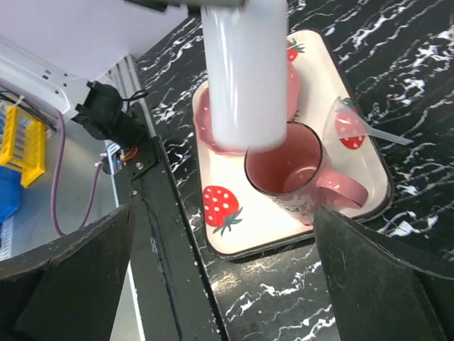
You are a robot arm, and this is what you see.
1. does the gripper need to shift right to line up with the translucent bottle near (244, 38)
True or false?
true
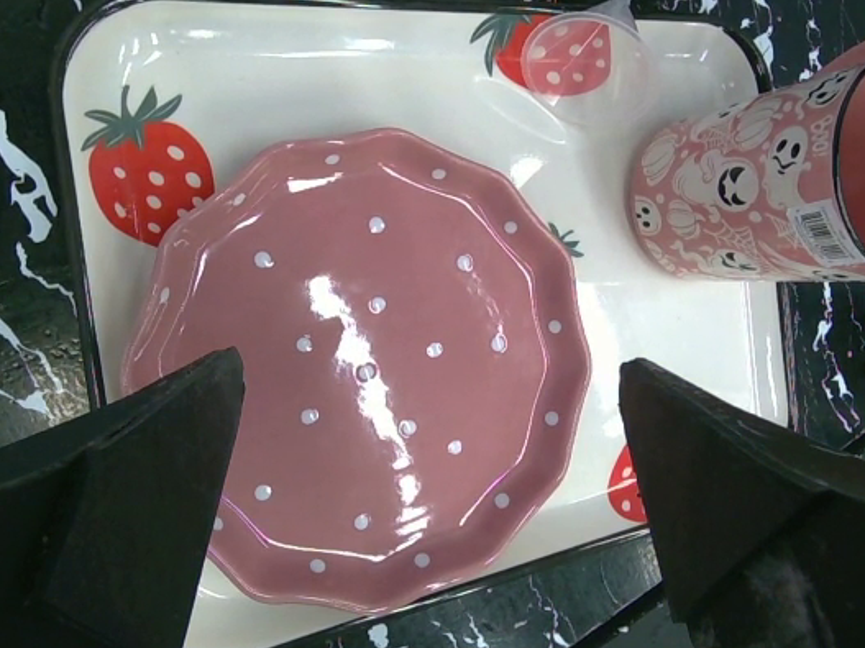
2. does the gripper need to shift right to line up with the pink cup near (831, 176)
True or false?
true
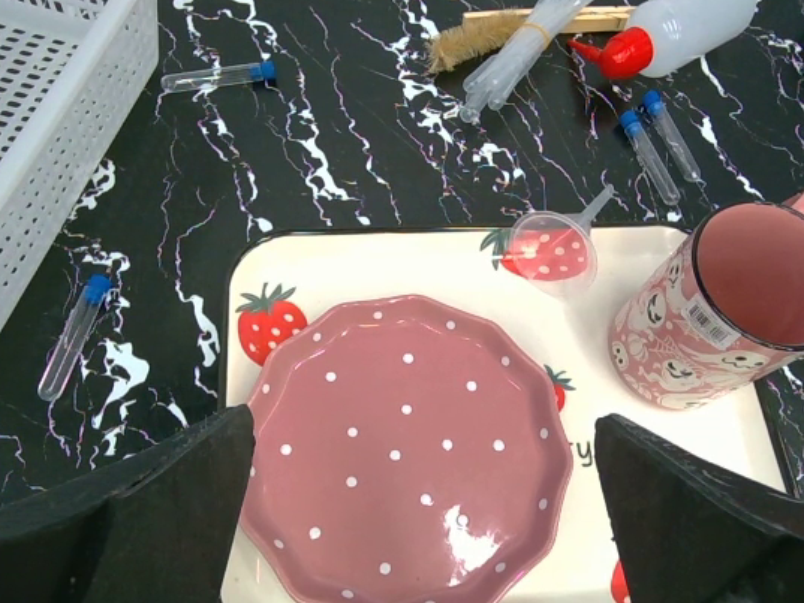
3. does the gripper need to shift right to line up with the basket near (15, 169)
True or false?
false
